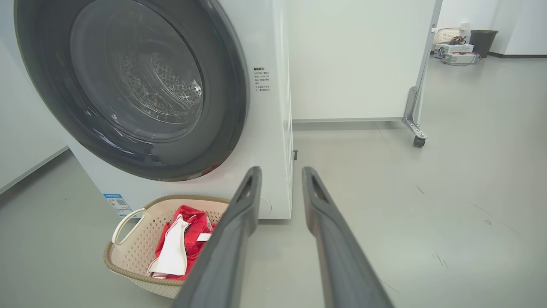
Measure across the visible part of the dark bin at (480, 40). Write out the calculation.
Physical span: about 28.3 cm
Endpoints: (470, 36), (491, 45)
Apparent span = sqrt((491 - 470)^2 + (45 - 36)^2) = 23 px
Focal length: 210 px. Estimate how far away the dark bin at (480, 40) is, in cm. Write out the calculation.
Distance = focal length * physical span / apparent span = 210 * 28.3 / 23 = 258.4 cm
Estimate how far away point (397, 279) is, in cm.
49.4
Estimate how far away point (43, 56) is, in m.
0.41
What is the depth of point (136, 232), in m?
0.54
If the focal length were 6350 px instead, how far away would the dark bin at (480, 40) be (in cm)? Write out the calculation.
Distance = focal length * physical span / apparent span = 6350 * 28.3 / 23 = 7813.3 cm
